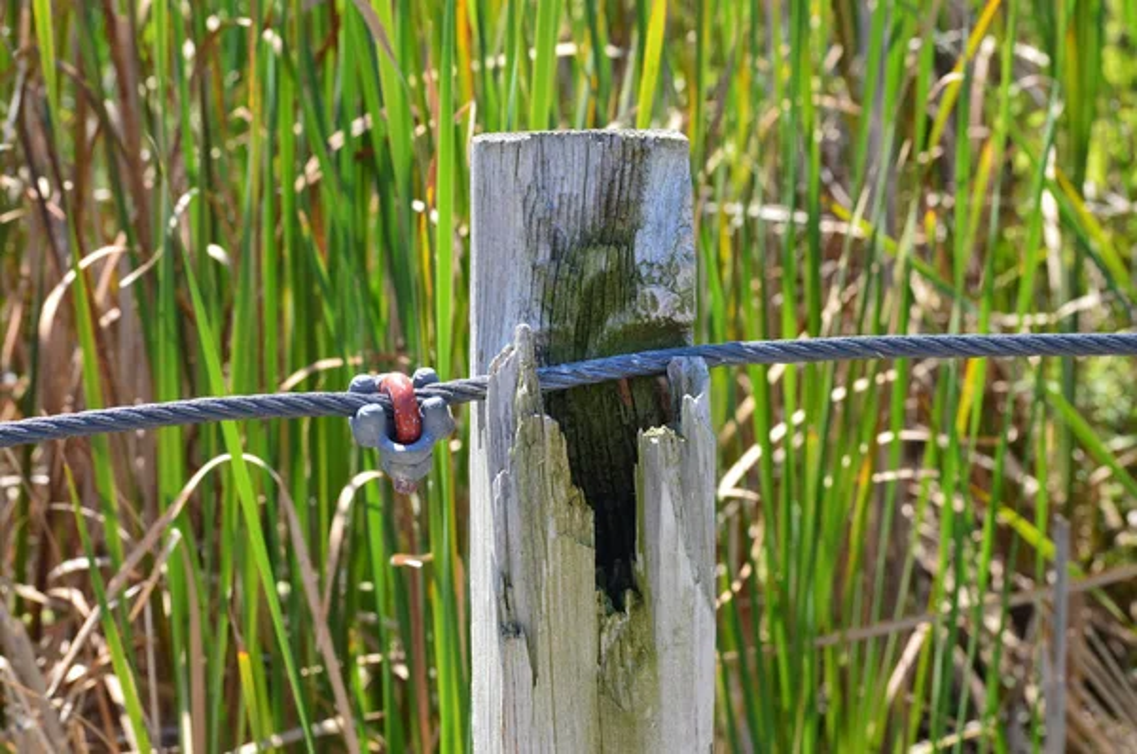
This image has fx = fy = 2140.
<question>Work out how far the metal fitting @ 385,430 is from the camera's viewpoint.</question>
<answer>5.2 feet.</answer>
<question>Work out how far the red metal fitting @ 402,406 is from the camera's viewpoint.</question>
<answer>5.2 feet.</answer>
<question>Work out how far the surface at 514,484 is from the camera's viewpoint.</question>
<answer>5.0 feet.</answer>
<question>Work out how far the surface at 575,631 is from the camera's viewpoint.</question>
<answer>5.1 feet.</answer>
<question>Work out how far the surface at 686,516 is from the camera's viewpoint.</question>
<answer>5.0 feet.</answer>
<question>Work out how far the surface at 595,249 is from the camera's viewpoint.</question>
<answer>5.2 feet.</answer>
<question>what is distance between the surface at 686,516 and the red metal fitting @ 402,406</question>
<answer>0.7 feet.</answer>
